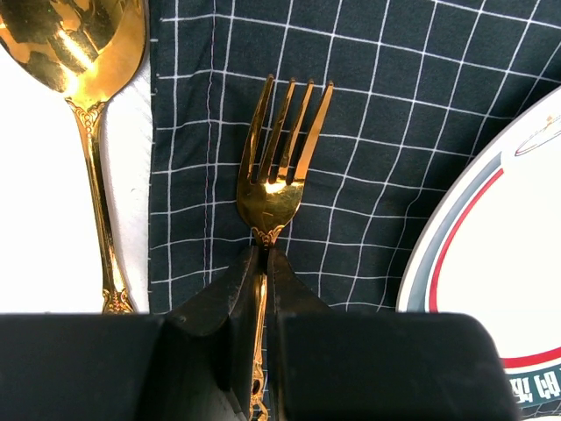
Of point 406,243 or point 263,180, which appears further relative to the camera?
point 406,243

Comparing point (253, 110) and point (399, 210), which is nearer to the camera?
point (253, 110)

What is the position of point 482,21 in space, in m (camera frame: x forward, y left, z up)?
(0.118, -0.071, 0.068)

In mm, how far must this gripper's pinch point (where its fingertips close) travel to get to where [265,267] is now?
6

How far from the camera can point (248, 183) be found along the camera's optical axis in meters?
0.128

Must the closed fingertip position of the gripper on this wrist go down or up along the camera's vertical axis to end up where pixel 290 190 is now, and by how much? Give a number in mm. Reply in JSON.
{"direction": "up", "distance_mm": 27}

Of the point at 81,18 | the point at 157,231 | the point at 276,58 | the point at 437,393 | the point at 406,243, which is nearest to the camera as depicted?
the point at 437,393

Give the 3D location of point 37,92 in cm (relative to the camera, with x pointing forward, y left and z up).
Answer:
(10.8, 7.6, 3.9)

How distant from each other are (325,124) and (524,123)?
70mm

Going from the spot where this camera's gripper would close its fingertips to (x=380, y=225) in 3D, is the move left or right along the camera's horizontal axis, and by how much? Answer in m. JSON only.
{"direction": "right", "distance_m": 0.051}

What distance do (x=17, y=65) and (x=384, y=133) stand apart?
12.3 centimetres

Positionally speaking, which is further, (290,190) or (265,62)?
(290,190)

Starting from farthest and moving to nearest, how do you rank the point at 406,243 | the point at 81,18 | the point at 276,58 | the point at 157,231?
the point at 406,243 > the point at 157,231 > the point at 276,58 > the point at 81,18

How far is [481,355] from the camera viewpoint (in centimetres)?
3.1

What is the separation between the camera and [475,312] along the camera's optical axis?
182 mm

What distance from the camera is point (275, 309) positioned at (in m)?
0.081

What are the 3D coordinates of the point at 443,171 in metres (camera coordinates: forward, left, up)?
(0.139, -0.068, 0.018)

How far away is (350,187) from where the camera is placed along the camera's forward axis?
138mm

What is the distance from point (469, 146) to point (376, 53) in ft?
0.181

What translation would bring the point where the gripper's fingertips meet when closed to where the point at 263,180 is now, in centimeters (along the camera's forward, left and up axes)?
(-2.2, 0.0, 3.0)

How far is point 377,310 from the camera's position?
172 millimetres

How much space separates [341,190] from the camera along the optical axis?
5.46 inches

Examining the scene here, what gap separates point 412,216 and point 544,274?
3.68 inches

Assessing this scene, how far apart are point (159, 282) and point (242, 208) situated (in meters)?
0.047

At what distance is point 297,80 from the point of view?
0.377ft

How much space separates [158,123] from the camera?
0.370ft

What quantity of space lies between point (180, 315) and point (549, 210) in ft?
0.572
